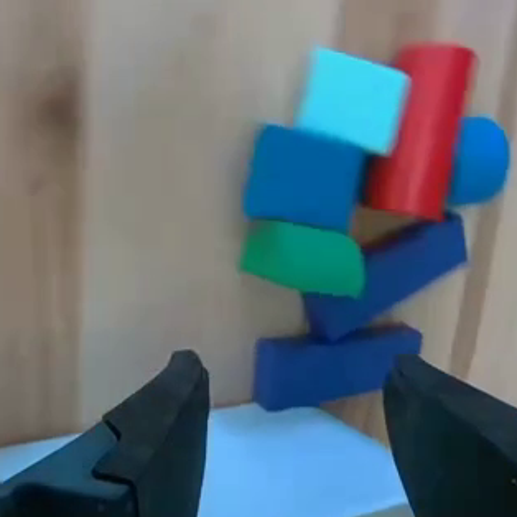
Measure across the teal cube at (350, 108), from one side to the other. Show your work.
True size ≈ 2.7 cm
Opposite edges: (341, 138), (365, 60)
Size in the image = sqrt((365 - 341)^2 + (138 - 60)^2) = 82 px
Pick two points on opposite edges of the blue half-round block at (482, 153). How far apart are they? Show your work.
True size ≈ 3.3 cm
Opposite edges: (474, 202), (489, 119)
Size in the image = sqrt((489 - 474)^2 + (202 - 119)^2) = 84 px
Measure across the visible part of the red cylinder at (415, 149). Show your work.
True size ≈ 5.8 cm
Opposite edges: (402, 212), (437, 45)
Size in the image = sqrt((437 - 402)^2 + (212 - 45)^2) = 171 px
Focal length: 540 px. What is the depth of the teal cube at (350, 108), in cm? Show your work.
Depth = focal length * true size / size in the image = 540 * 2.7 / 82 = 17.8 cm
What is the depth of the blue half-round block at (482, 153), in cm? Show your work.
Depth = focal length * true size / size in the image = 540 * 3.3 / 84 = 21.2 cm
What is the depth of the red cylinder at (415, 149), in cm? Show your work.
Depth = focal length * true size / size in the image = 540 * 5.8 / 171 = 18.3 cm
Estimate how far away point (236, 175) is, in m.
0.188
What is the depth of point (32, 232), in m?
0.164
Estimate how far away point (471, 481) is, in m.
0.071
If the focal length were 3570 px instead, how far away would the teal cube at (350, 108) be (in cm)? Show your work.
Depth = focal length * true size / size in the image = 3570 * 2.7 / 82 = 117.5 cm
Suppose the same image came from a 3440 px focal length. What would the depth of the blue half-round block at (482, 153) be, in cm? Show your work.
Depth = focal length * true size / size in the image = 3440 * 3.3 / 84 = 135.1 cm
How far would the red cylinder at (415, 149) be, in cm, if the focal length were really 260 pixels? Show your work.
Depth = focal length * true size / size in the image = 260 * 5.8 / 171 = 8.8 cm
